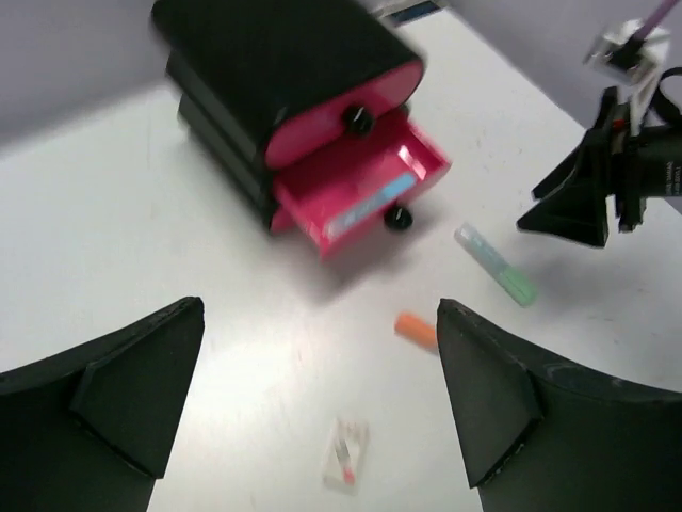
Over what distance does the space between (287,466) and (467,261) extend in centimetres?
30.1

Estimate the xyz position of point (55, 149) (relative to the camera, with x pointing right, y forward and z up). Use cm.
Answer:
(-34.5, 51.5, 13.7)

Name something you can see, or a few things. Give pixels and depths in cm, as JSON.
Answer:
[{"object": "pale green marker", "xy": [493, 264], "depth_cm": 49.9}, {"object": "light blue pen", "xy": [368, 206], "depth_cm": 41.0}]

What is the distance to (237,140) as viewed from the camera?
369 millimetres

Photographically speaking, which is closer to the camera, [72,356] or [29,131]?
[72,356]

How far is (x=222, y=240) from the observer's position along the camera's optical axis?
1.585 feet

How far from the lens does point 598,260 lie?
52.0cm

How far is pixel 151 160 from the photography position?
0.522 meters

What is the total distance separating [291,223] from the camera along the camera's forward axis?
0.465 m

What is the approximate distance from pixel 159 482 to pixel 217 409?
7.8cm

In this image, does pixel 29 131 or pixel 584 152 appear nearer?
pixel 584 152

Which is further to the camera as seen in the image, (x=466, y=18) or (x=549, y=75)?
(x=466, y=18)

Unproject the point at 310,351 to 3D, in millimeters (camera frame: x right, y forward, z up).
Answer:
(-23, 437, -95)

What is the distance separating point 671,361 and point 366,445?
0.366m

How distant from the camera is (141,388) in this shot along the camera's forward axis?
4.06 inches

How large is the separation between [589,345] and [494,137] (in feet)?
1.005

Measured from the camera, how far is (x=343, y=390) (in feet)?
1.386

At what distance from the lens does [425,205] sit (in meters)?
0.532
